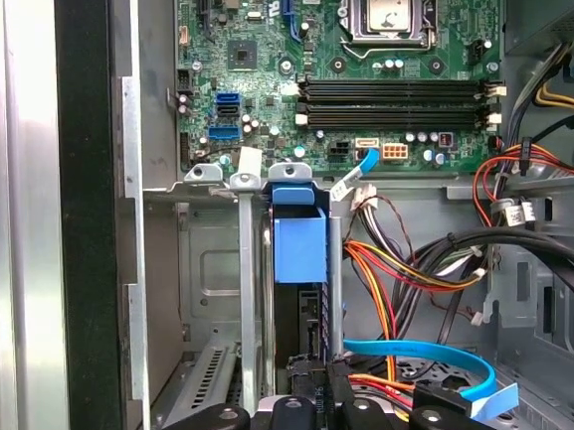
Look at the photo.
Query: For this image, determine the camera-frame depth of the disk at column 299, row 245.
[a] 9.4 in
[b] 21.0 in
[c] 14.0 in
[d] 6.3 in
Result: [d]
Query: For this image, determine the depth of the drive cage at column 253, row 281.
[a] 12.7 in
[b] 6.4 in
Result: [b]
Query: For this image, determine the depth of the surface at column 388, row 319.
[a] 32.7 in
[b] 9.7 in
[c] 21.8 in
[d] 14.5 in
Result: [b]
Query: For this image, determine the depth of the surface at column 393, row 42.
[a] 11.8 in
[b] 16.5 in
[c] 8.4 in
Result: [a]
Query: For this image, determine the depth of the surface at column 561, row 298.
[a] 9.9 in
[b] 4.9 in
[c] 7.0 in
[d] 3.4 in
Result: [a]
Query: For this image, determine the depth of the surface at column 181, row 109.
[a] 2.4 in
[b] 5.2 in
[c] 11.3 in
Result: [c]
